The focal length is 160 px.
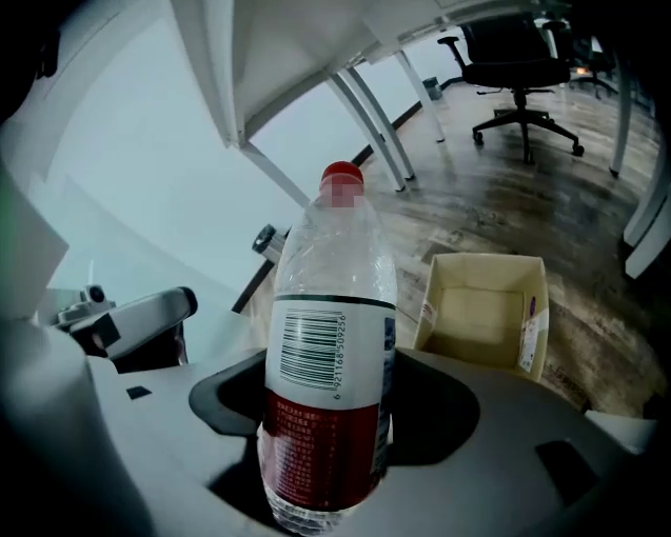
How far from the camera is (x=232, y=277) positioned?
50.67 inches

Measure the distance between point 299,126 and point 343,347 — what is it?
152.9cm

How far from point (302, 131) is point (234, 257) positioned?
1187 millimetres

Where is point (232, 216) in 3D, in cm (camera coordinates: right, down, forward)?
(-80.2, -41.0, 109.0)

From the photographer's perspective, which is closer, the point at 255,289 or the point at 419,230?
the point at 419,230

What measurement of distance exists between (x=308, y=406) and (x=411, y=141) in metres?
1.622

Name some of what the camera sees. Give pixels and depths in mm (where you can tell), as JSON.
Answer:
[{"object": "bottle", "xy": [330, 357], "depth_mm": 53}, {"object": "black office chair", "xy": [520, 62]}, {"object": "empty box", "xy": [480, 307], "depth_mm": 364}]

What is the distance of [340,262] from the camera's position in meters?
0.065

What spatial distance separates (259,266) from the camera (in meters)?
1.364

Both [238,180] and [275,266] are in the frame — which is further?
[275,266]

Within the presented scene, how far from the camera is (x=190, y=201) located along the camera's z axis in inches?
35.20

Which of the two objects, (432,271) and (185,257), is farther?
(185,257)

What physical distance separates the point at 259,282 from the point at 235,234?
19.48 inches

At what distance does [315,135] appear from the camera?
3.598 feet

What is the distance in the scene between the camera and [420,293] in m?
0.522

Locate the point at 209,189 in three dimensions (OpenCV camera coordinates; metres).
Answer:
(-0.928, -0.592, 0.927)

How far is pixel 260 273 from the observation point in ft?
4.538

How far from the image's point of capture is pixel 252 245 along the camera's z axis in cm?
115.4
